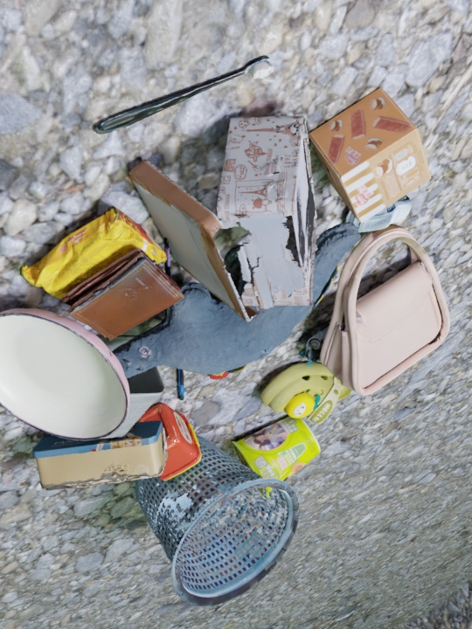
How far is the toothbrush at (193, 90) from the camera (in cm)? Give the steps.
Opposite edges: (93, 130), (270, 60)
Physical size across the line of sight ≈ 17.9 cm
Apparent size = √((270 - 93)² + (130 - 60)²) = 190 px
Focal length ≈ 800 px
Distance = focal length · physical size / apparent size = 800 · 17.9 / 190 = 75.4 cm
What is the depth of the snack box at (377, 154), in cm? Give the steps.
Opposite edges: (343, 110), (401, 198)
Physical size across the line of sight ≈ 11.6 cm
Apparent size = √((401 - 343)² + (198 - 110)²) = 105 px
Distance = focal length · physical size / apparent size = 800 · 11.6 / 105 = 88.4 cm
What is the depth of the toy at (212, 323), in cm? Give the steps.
Opposite edges: (113, 348), (344, 257)
Physical size across the line of sight ≈ 30.1 cm
Apparent size = √((344 - 113)² + (348 - 257)²) = 248 px
Distance = focal length · physical size / apparent size = 800 · 30.1 / 248 = 97.1 cm
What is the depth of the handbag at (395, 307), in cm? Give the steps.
Opposite edges: (319, 355), (436, 270)
Physical size across the line of sight ≈ 20.1 cm
Apparent size = √((436 - 319)² + (355 - 270)²) = 145 px
Distance = focal length · physical size / apparent size = 800 · 20.1 / 145 = 110.9 cm
